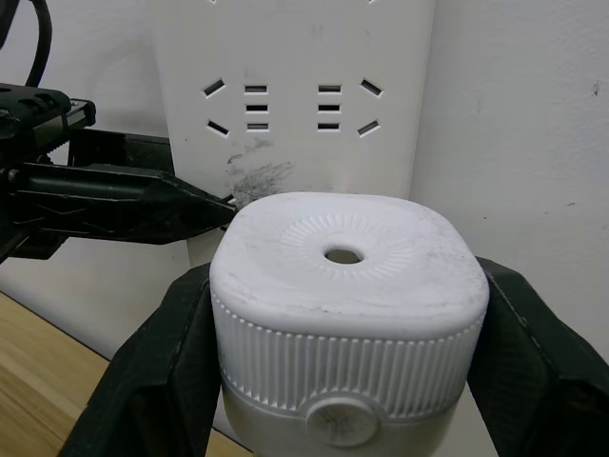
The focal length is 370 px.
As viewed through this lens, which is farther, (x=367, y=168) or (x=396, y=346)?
(x=367, y=168)

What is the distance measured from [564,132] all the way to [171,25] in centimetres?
13.9

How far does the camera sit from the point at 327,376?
64 mm

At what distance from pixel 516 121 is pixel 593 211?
0.046 meters

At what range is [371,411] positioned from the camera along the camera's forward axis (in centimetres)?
6.6

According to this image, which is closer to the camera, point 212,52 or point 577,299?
point 212,52

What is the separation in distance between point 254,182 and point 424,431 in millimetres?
92

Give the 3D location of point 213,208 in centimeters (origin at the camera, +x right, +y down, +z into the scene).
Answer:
(-3.2, -0.7, 12.8)

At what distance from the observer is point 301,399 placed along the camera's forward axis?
0.219 feet

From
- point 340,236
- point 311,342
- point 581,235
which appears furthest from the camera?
point 581,235

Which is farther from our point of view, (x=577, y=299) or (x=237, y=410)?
(x=577, y=299)

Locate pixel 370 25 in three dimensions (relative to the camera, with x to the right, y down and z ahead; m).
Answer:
(0.019, -0.059, 0.107)

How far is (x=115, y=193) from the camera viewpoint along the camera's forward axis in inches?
4.71

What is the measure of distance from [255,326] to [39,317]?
0.449m

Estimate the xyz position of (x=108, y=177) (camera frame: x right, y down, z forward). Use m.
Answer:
(-0.065, -0.017, 0.121)

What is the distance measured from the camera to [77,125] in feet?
0.510

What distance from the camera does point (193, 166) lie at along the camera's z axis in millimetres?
131

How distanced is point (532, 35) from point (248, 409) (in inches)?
5.79

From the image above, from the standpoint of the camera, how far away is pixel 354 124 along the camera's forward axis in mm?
121

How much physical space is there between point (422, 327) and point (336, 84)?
82 mm

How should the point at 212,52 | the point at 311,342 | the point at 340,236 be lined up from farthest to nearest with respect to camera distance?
the point at 212,52
the point at 340,236
the point at 311,342

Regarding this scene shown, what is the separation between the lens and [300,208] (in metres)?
0.100

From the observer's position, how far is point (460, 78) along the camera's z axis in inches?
5.52
